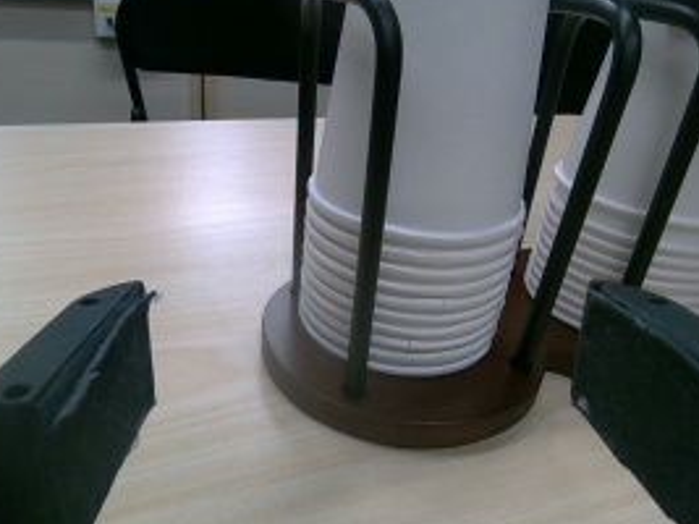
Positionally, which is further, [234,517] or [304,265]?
[304,265]

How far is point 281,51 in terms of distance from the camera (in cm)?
97.1

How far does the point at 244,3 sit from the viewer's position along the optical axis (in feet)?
2.954

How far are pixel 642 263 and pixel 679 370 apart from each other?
0.468ft

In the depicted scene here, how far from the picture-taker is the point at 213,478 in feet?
0.533

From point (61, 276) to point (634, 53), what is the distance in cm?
23.6

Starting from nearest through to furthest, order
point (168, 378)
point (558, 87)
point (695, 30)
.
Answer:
point (695, 30) → point (168, 378) → point (558, 87)

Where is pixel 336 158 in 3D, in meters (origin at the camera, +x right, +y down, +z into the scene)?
(-0.004, -0.032, 0.180)

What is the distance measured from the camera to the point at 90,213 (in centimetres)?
31.4

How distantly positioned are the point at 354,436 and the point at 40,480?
132 millimetres

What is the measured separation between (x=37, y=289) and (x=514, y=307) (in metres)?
0.207

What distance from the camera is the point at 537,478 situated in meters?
0.178

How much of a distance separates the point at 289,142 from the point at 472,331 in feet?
1.045

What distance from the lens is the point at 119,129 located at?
1.519 ft

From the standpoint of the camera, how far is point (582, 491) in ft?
0.575

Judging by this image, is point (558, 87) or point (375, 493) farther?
point (558, 87)

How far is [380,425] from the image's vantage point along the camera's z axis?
17.8 cm

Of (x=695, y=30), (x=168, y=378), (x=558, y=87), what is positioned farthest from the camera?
(x=558, y=87)

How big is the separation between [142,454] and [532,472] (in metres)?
0.121

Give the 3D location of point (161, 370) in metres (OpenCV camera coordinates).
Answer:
(-0.069, 0.040, 0.202)

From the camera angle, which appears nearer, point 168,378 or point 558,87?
point 168,378

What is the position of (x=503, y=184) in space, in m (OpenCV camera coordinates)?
(0.046, -0.023, 0.176)

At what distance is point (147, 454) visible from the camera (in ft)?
0.548
